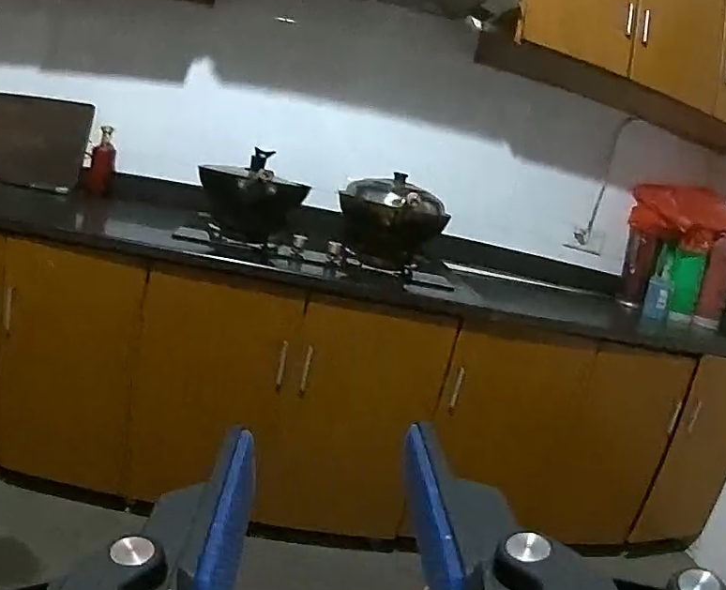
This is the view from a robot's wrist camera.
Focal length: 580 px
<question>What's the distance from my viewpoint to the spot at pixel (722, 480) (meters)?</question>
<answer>About 1.69 m from the camera.</answer>
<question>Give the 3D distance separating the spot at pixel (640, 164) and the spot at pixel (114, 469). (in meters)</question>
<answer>It comes to 2.07 m.</answer>
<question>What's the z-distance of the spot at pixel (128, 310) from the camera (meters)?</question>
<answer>1.30 m.</answer>
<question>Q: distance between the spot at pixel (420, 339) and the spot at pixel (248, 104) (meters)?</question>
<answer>The distance is about 0.96 m.</answer>
